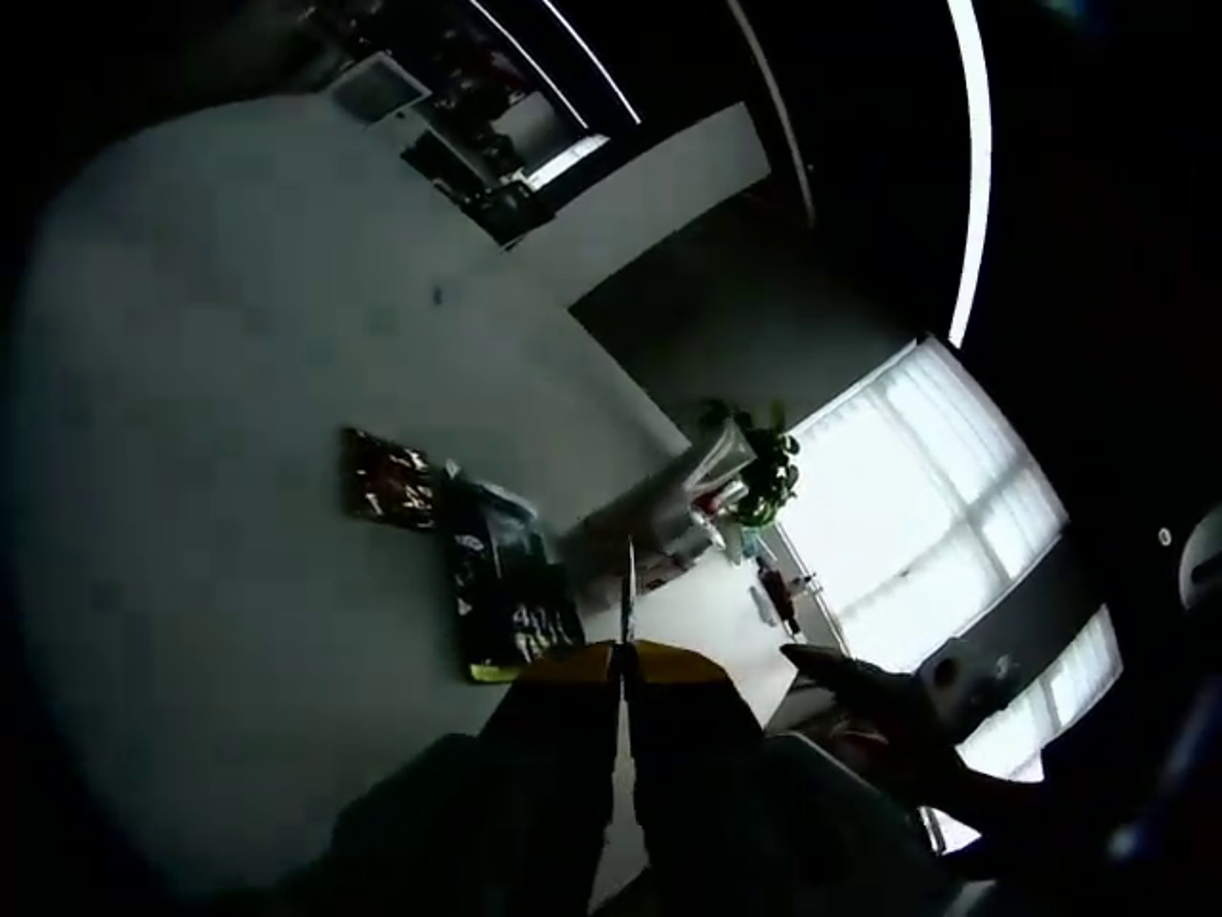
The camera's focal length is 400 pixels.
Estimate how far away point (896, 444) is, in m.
2.197
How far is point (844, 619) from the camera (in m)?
2.034
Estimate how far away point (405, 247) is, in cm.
42.1
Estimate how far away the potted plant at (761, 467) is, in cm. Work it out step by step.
Physical span ≈ 31.1 cm
Edges: (741, 408), (777, 513)
Apparent span = √((777 - 741)² + (513 - 408)²) = 111 px
Distance = focal length × physical span / apparent span = 400 × 31.1 / 111 = 112.1 cm
